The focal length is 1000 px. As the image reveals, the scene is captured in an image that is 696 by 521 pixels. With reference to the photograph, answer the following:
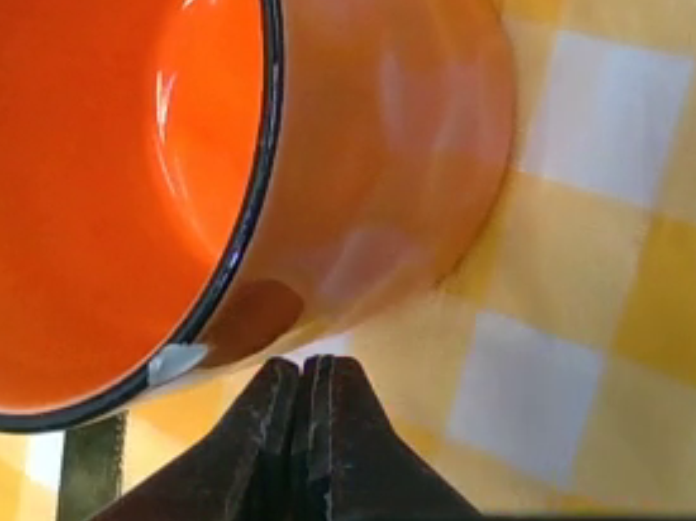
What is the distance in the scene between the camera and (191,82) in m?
0.20

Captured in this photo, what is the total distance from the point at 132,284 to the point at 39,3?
0.05 metres

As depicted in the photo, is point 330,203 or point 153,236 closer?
point 330,203

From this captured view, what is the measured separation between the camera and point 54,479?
0.24 metres

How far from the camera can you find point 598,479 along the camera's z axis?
0.17 m

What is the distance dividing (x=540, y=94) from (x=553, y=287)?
1.33 inches

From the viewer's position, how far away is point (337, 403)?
12.0cm

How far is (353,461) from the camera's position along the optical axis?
0.10 meters

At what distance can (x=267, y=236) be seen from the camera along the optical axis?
111 mm

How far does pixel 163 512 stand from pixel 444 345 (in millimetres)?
105

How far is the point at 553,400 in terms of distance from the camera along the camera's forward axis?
17.7 centimetres

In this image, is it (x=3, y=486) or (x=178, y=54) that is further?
(x=3, y=486)

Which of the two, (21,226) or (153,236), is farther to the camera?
(153,236)

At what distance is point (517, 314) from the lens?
0.589ft

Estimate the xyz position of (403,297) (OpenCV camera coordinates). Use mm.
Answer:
(10, 7, 178)

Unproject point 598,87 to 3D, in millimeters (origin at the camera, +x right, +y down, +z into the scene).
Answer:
(43, -29, 169)

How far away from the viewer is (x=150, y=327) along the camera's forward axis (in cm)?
17.4

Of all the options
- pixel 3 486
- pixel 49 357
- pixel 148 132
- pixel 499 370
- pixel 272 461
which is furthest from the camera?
pixel 3 486

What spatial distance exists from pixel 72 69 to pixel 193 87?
2.8 cm

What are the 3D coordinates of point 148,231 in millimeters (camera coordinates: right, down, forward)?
(-39, -6, 197)

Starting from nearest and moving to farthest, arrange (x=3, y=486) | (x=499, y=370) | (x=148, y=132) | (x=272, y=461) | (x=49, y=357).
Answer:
(x=272, y=461) → (x=49, y=357) → (x=499, y=370) → (x=148, y=132) → (x=3, y=486)

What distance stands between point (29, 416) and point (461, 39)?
8.4 cm

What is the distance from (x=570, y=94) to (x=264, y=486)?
10.2 centimetres
